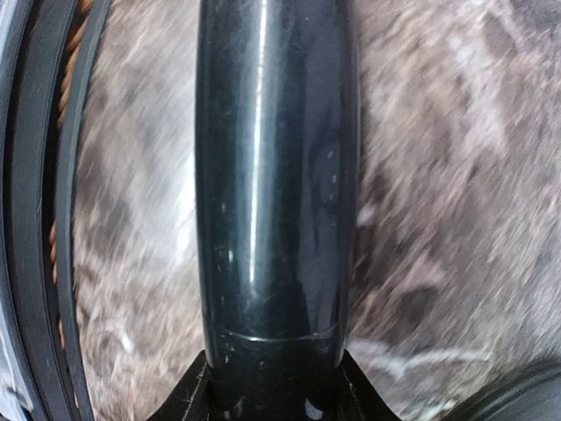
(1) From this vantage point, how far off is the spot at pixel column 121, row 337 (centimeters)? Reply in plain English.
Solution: Seen from the camera, the spot at pixel column 121, row 337 lies at a depth of 10.7 centimeters.
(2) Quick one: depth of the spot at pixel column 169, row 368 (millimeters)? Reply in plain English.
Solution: The distance between the lens and the spot at pixel column 169, row 368 is 109 millimeters.
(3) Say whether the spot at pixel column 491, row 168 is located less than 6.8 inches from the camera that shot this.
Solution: Yes
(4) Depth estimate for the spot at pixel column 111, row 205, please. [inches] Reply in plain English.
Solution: The camera is separated from the spot at pixel column 111, row 205 by 3.7 inches.
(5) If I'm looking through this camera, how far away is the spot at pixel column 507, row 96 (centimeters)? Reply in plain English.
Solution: Looking through the camera, the spot at pixel column 507, row 96 is about 7.3 centimeters away.
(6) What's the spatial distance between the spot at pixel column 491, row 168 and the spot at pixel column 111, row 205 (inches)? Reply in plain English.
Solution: The direct distance between the spot at pixel column 491, row 168 and the spot at pixel column 111, row 205 works out to 5.0 inches.
